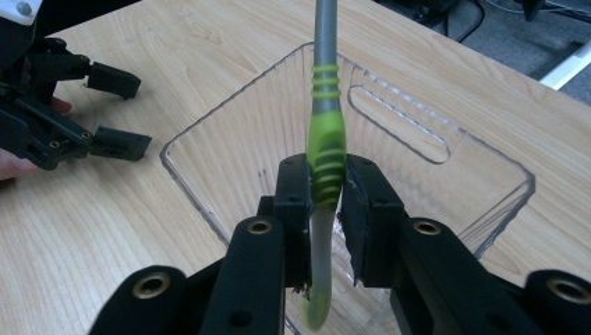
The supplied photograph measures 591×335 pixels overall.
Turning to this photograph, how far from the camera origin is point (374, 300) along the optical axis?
0.19 metres

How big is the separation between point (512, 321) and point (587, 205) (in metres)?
0.24

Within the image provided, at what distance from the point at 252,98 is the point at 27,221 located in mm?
212

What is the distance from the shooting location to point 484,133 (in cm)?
26.0

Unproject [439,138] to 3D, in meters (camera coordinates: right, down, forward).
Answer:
(0.057, -0.011, 0.120)

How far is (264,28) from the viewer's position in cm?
36.3

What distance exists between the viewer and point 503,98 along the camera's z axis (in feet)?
0.93

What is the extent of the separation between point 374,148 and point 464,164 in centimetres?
4.6

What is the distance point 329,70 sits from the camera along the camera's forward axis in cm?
9.5

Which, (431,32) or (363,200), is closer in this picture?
(363,200)

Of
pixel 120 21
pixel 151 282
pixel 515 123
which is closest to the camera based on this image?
pixel 151 282

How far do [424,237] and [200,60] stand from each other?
0.33 metres

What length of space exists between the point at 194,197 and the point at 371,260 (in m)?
0.08

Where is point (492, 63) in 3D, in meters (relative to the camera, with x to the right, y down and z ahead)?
(0.205, -0.107, 0.311)

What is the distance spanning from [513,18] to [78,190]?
71.36 inches

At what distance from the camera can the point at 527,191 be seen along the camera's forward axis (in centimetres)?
9.7

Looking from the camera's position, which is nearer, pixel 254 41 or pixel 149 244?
pixel 149 244

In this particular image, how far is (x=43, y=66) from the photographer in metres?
0.23

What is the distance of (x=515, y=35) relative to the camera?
1335mm

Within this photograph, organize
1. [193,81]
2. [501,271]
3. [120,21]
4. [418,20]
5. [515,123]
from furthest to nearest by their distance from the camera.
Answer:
1. [418,20]
2. [120,21]
3. [193,81]
4. [515,123]
5. [501,271]

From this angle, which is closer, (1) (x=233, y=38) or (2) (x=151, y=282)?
(2) (x=151, y=282)

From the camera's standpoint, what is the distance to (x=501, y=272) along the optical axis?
0.631 feet

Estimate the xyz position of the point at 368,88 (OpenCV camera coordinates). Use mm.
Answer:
(33, -35, 134)
